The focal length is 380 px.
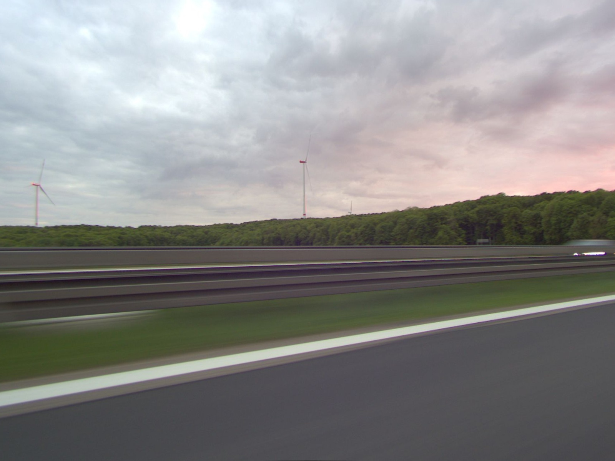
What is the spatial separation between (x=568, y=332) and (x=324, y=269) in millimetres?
4646

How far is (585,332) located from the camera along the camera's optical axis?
19.0 ft

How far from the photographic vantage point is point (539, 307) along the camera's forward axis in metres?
7.57

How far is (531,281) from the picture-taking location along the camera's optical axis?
10100mm

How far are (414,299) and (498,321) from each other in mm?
1531

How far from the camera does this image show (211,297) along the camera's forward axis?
5.15m

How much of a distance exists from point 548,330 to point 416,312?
6.58 feet

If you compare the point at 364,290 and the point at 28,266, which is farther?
the point at 364,290

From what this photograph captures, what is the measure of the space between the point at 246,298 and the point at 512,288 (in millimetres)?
6966

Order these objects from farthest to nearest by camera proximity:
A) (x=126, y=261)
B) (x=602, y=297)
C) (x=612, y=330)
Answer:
1. (x=602, y=297)
2. (x=612, y=330)
3. (x=126, y=261)

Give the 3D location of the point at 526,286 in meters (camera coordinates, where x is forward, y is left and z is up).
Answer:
(9.33, -5.45, -1.35)

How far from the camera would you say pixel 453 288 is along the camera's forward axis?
8.42 meters

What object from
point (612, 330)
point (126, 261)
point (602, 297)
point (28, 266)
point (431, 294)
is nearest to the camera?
point (28, 266)

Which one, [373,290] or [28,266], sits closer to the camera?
[28,266]

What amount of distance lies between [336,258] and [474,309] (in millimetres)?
2965

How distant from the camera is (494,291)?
29.2ft

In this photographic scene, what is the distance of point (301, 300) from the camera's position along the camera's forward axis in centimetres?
626

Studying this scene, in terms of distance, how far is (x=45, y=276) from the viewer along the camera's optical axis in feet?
20.2

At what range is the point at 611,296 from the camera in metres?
9.08

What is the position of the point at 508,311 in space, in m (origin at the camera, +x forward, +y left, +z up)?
(7.09, -3.81, -1.48)

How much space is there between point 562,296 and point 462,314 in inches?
149

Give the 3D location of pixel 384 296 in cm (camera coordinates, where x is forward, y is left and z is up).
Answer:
(734, -150, -124)
